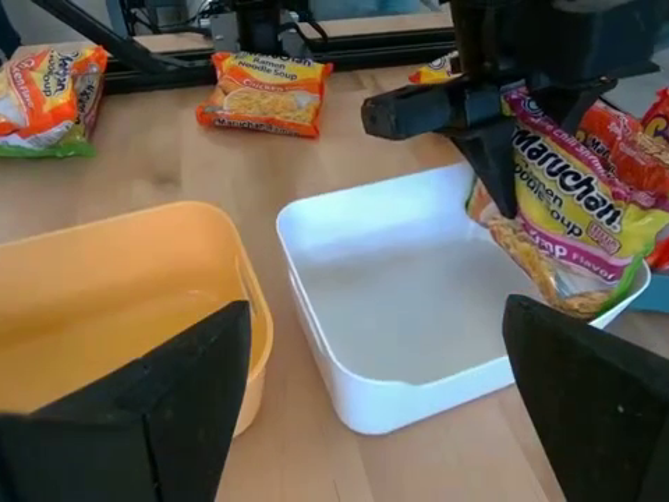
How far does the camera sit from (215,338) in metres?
0.084

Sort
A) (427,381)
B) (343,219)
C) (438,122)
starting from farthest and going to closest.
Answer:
(343,219) > (427,381) > (438,122)

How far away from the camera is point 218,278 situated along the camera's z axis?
33.7 centimetres

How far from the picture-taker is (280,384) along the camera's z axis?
295 mm

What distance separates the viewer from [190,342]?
83 mm

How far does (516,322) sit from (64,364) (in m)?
0.303

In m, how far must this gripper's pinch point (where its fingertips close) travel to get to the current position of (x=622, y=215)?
0.197

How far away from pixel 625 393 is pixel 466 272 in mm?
301

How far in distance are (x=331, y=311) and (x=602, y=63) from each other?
221 millimetres

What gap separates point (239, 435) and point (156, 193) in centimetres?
25.8

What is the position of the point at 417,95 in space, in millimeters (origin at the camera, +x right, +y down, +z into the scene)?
(44, -83, 245)

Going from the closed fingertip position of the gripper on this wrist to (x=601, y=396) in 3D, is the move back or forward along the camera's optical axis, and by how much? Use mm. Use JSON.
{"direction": "back", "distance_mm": 35}

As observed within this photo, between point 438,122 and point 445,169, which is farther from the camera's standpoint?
point 445,169

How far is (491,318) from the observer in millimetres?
332

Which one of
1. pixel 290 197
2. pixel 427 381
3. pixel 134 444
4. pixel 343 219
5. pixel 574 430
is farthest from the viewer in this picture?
pixel 290 197

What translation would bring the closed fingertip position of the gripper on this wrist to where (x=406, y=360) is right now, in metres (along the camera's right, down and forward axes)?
(0.038, 0.055, 0.198)

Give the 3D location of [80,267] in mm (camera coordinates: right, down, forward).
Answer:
(-167, 10, 296)

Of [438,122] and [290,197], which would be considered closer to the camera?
[438,122]

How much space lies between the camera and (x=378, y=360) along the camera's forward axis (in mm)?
307

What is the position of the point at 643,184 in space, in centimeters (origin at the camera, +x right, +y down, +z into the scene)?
(19.6, -4.2, 28.9)

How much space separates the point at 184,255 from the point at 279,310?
0.078 m

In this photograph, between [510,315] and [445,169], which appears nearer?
[510,315]

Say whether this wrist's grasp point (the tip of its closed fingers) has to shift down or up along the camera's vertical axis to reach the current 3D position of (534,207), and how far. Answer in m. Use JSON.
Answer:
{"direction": "up", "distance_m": 0.045}

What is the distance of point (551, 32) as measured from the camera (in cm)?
22.1

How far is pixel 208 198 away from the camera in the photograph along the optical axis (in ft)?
1.403

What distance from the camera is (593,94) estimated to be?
267 millimetres

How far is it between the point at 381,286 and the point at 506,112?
151mm
